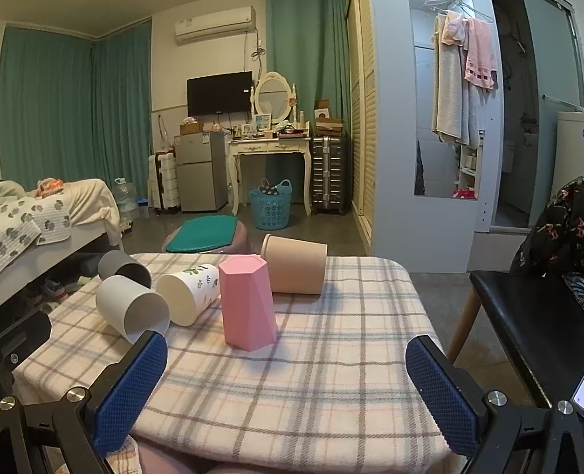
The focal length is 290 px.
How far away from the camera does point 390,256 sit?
1.512 meters

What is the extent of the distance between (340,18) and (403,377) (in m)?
3.164

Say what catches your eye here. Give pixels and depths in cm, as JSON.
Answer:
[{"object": "pink cup", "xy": [247, 307], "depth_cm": 29.4}, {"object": "table", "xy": [335, 386], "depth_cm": 25.3}]

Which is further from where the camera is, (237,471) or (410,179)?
(410,179)

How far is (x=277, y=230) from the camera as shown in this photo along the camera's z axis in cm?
228.2

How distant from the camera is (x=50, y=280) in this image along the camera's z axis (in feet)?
4.019

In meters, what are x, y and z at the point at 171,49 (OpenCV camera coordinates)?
(-1.387, -2.212, 2.617)

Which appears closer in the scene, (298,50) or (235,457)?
(235,457)

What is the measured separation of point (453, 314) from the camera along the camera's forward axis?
114.1 cm

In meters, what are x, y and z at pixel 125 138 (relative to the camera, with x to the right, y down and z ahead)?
(-2.108, -1.280, 3.077)

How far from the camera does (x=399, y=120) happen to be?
1.261 m

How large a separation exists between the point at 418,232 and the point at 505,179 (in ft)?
6.128

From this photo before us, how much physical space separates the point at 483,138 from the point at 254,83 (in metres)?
2.286

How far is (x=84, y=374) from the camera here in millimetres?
244

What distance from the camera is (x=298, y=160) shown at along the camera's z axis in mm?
2708

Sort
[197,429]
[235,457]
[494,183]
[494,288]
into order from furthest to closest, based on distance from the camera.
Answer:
1. [494,183]
2. [494,288]
3. [197,429]
4. [235,457]

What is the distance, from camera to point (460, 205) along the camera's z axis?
1356 millimetres

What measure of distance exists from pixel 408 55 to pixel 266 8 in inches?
83.91
